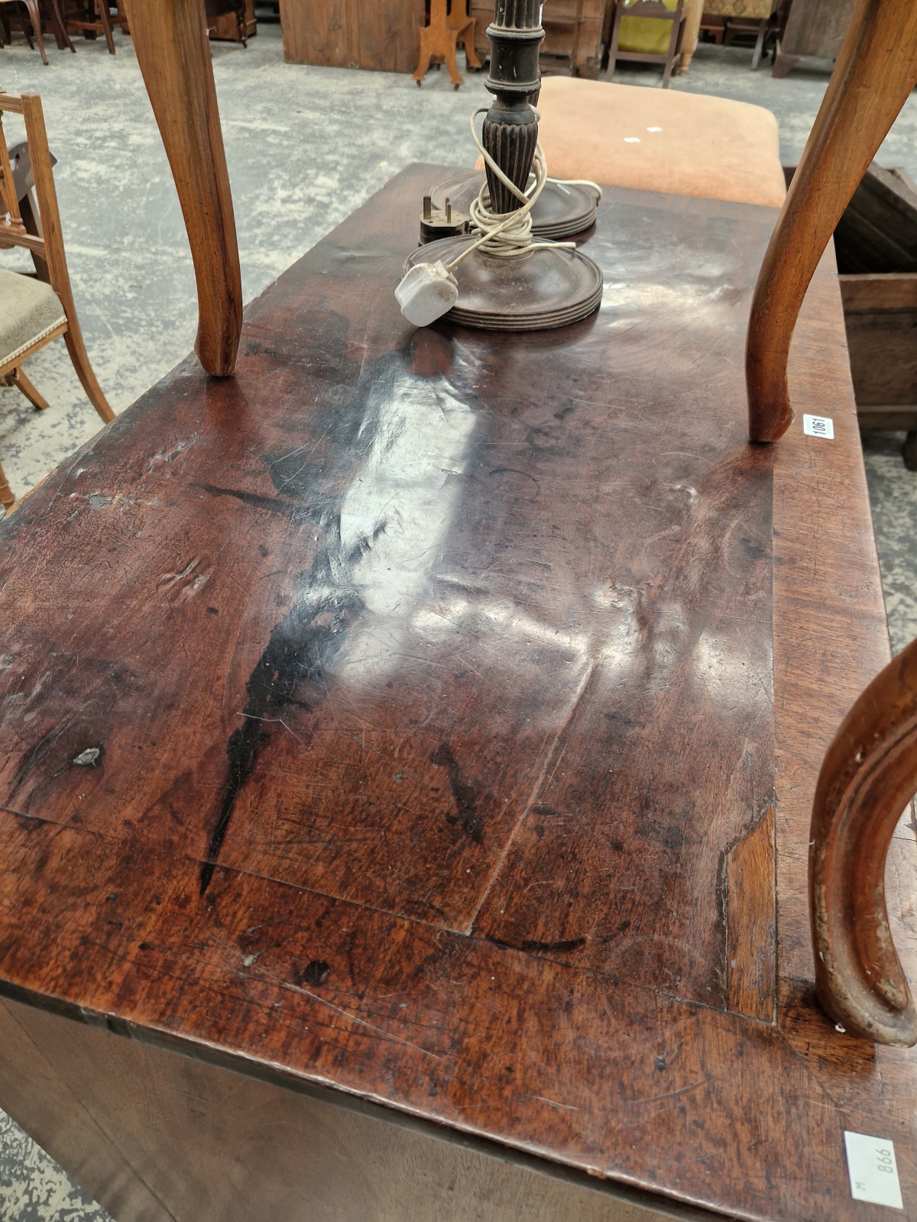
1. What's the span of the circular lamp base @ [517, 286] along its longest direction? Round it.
About 0.19 meters.
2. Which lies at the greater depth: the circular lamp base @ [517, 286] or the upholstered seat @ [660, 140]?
The upholstered seat.
